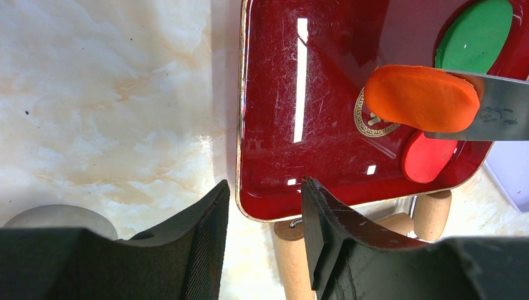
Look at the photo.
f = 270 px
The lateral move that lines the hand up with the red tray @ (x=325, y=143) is 4 centimetres to the right.
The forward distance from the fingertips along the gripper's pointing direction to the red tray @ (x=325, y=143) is 6 centimetres.
